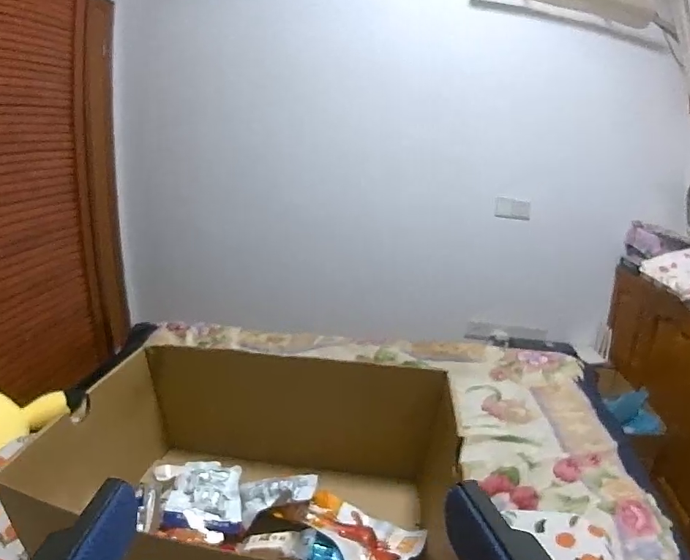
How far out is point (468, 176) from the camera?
6.479ft

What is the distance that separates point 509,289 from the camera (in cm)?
208.1

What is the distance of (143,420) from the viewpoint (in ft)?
1.314

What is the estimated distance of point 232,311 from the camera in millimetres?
2267

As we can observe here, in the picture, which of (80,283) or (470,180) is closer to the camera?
(80,283)

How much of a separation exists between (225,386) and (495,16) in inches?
81.95

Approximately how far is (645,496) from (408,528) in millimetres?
746

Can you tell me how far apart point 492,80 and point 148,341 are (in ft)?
5.832

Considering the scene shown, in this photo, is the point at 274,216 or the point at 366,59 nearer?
the point at 366,59

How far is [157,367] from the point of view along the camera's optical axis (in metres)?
0.426

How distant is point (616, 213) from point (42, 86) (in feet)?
7.597

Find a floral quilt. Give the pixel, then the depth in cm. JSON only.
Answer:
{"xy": [537, 403], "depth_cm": 111.2}

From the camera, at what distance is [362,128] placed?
1.970m

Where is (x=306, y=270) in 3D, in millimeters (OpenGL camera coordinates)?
(-182, 45, -2174)

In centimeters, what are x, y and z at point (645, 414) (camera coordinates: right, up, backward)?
(123.0, -46.7, -145.9)

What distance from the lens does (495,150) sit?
6.324 ft

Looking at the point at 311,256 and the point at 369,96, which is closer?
the point at 369,96

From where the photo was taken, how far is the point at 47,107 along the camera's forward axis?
3.084 ft
